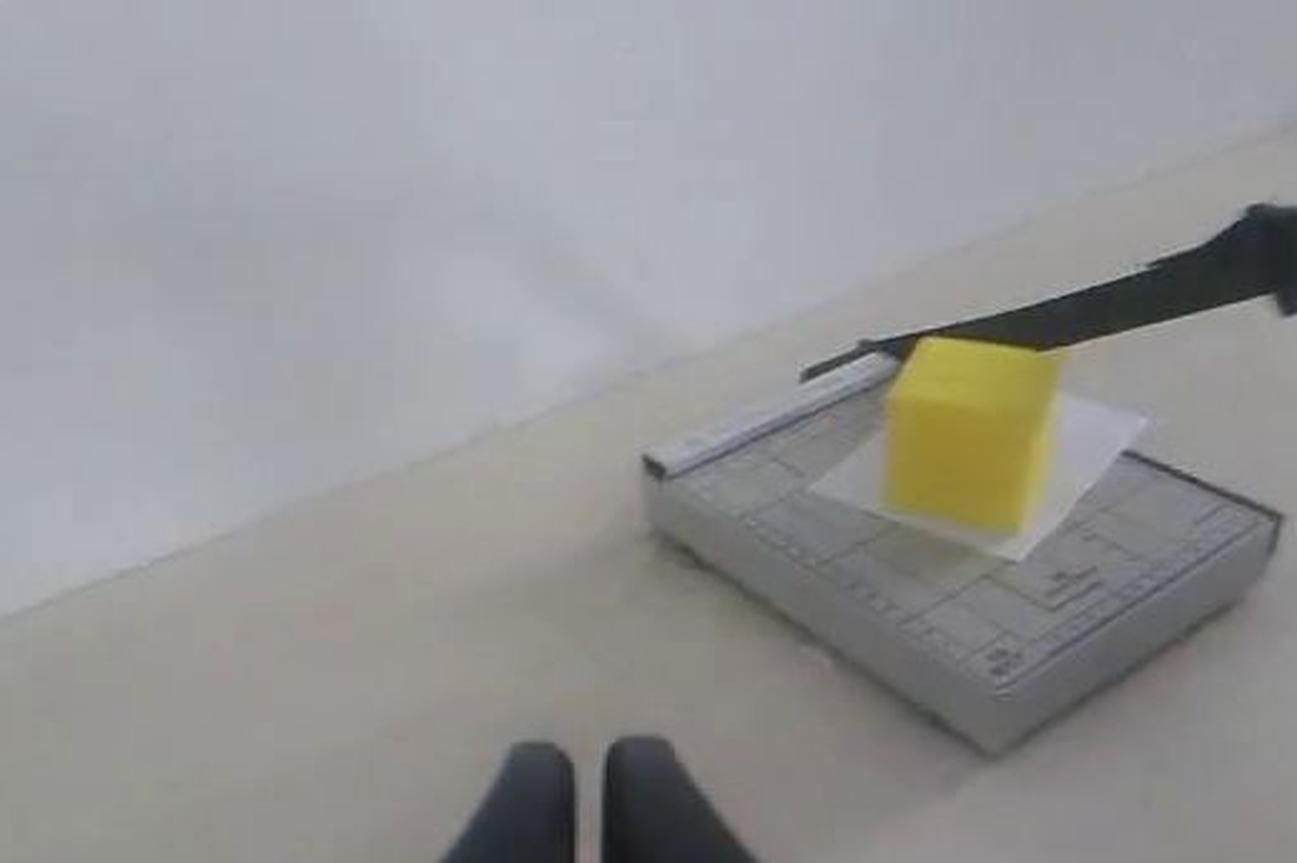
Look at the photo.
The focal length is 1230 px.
Q1. From this view, does the cube at [972, 412] appear narrower than 3 cm? Write 1 for yes and 0 for no.
A1. 0

Q2. As seen in the frame, should the grey gridded trimmer board at [987, 640] be carried up or down to reach the cube at [972, 412]?
A2. up

